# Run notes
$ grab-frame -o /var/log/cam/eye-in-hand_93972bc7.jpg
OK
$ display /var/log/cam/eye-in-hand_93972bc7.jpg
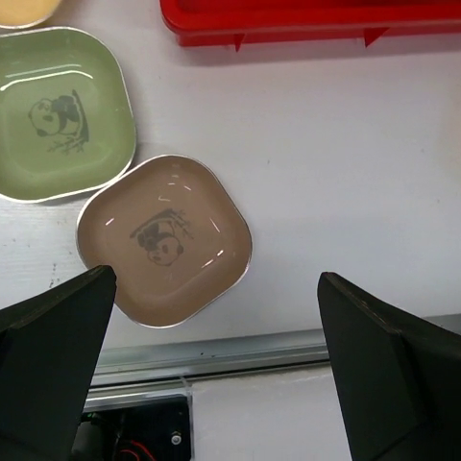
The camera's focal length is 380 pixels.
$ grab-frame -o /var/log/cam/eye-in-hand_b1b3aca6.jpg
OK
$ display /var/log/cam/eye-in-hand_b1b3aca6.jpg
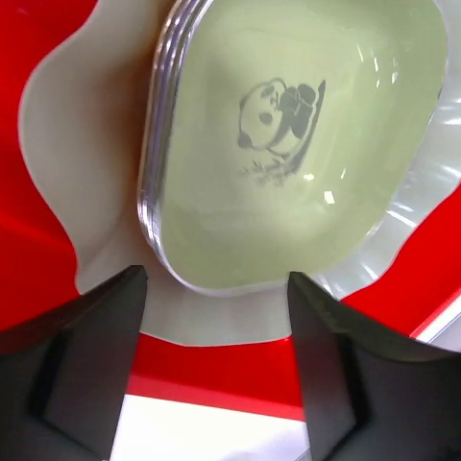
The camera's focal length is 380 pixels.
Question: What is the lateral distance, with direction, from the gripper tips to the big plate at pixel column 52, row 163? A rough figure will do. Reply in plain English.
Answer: Taken left-right from the claw, the big plate at pixel column 52, row 163 is located 0.05 meters to the left.

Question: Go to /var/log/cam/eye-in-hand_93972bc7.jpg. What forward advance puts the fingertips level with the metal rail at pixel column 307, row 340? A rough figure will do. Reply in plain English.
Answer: The metal rail at pixel column 307, row 340 lies ahead of the gripper tips, along the gripper axis, by 0.09 meters.

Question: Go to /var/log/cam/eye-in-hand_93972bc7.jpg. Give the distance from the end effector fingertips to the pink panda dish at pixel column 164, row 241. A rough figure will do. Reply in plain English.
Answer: From the fingertips, the distance to the pink panda dish at pixel column 164, row 241 comes to 0.24 meters.

